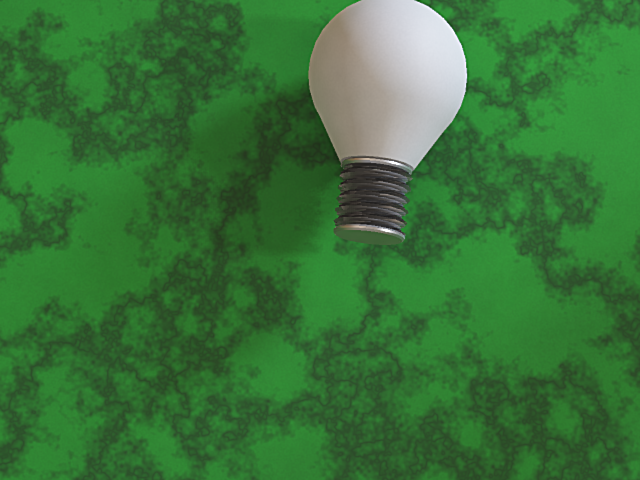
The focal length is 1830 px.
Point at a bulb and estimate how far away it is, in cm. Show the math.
Pixel: (384, 106)
Edges: (323, 122), (450, 122)
Span in the image = 450 − 323 = 127 px
True span ≈ 4.4 cm
Depth = focal length × true span / span in the image = 1830 × 4.4 / 127 = 63.4 cm
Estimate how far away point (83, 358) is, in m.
0.656
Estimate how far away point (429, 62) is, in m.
0.623
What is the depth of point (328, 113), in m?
0.635
